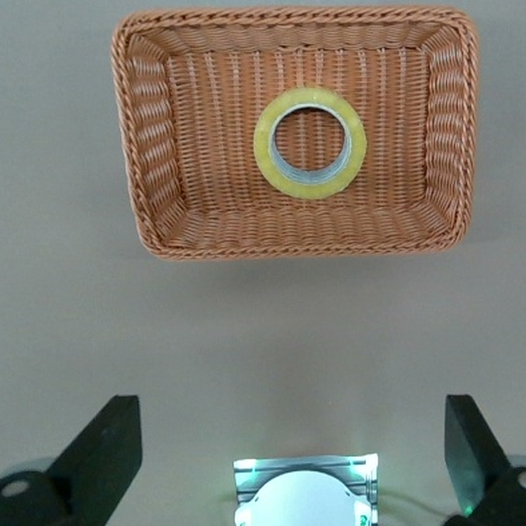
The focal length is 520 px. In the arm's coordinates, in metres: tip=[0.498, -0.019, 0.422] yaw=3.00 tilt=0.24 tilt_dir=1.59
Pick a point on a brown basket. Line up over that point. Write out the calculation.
Brown basket: pixel (199, 72)
Spot straight below the gripper: (301, 144)
Offset right in the image ≈ -0.103 m
Offset up in the image ≈ 0.078 m
Image right, in the arm's axes = (cos(yaw), sin(yaw)) = (cos(3.00), sin(3.00)) = (-0.990, 0.141)
Image up, in the arm's axes = (-sin(yaw), cos(yaw)) = (-0.141, -0.990)
Move = offset right × image right + offset up × image up = -0.103 × (-0.990, 0.141) + 0.078 × (-0.141, -0.990) = (0.091, -0.092) m
New position = tip + move = (0.498, -0.019) + (0.091, -0.092) = (0.589, -0.111) m
Distance to move = √(0.091² + (-0.092)²) = 0.129 m
Lined up to begin with (within 0.02 m)? 0.129 ≥ 0.02, so no
